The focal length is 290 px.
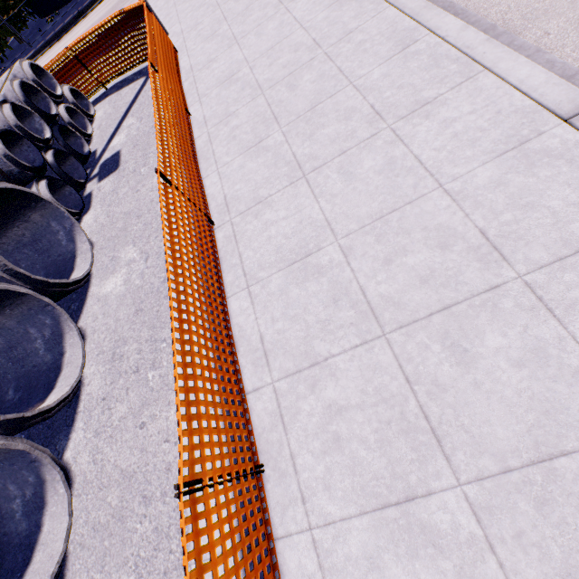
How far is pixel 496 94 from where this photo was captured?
3328 mm

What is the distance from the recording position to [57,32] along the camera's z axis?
16953 millimetres

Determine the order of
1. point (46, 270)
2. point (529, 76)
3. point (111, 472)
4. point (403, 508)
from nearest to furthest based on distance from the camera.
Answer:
1. point (403, 508)
2. point (529, 76)
3. point (111, 472)
4. point (46, 270)

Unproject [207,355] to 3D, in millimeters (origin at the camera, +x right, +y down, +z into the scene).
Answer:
(-772, 619, 2730)

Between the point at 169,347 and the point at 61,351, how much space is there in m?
2.28

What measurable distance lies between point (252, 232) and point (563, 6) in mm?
4974

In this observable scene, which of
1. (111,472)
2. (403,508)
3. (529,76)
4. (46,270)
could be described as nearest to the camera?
(403,508)

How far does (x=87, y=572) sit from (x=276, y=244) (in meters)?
4.32

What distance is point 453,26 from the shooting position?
399 cm

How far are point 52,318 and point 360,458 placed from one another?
5.08 metres

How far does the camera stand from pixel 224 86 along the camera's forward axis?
19.8 ft

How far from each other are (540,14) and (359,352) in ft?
16.8

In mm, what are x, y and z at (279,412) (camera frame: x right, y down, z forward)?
(-105, 1233, 2912)

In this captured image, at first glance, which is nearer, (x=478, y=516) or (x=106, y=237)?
(x=478, y=516)

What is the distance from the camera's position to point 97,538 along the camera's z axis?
3.34 metres

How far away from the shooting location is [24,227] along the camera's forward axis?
5.68 metres

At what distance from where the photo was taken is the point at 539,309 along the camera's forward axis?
237 cm

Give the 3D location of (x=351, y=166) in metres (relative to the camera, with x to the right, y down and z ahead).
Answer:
(0.81, -1.62, 3.79)

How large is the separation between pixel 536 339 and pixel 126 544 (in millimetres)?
4540

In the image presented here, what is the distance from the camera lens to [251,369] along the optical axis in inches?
127

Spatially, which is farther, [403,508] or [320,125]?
[320,125]

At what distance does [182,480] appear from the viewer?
183 cm
